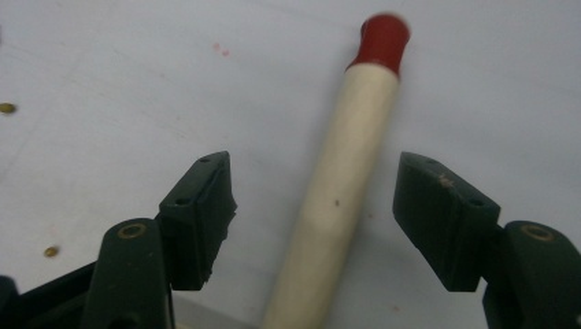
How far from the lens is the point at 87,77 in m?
0.144

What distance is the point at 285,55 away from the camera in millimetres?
149

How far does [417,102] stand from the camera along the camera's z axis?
142 millimetres

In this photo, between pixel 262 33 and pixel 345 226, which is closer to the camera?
pixel 345 226

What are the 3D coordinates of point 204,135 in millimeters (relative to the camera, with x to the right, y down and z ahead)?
(-39, -13, 137)

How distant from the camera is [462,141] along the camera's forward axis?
137 mm

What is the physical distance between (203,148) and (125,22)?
0.083 m

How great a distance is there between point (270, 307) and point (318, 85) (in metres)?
0.100

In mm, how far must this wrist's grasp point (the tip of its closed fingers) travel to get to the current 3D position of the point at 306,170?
20

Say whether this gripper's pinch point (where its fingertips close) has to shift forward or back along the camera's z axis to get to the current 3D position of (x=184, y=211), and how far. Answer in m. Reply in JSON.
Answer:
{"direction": "back", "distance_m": 0.044}

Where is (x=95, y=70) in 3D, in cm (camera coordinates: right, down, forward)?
(-9.6, -4.6, 14.5)

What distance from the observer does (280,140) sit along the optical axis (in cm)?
13.6

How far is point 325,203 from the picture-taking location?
117 millimetres

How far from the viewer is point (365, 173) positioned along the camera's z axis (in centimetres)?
12.1

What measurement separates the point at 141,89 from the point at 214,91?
0.035 metres

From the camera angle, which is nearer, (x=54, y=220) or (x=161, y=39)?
(x=54, y=220)

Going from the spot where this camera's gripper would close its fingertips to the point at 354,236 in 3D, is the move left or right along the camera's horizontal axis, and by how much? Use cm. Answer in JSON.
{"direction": "right", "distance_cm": 1.8}

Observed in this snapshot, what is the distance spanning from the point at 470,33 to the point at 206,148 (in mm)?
147

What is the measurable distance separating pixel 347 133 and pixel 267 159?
0.121 ft

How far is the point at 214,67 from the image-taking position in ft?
0.481

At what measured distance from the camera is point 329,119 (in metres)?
0.139

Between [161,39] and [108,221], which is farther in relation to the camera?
[161,39]

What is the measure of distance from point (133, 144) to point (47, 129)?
0.042 m

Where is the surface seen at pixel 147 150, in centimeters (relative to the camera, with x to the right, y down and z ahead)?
(-6.4, -0.6, 13.4)

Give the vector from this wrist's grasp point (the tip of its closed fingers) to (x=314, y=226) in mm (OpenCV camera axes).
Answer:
(1, 18, 4)
